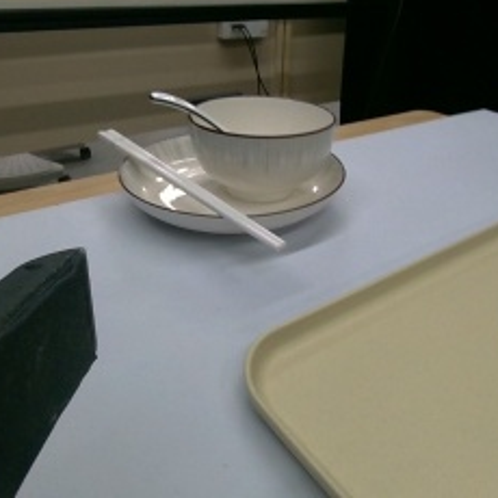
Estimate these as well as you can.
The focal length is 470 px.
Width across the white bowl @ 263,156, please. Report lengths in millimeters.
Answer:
99 mm, roughly.
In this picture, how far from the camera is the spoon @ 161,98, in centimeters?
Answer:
Approximately 34.8 cm.
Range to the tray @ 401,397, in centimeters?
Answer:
It's 21.5 cm away.
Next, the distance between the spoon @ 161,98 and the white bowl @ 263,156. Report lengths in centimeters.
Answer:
About 9.2 cm.
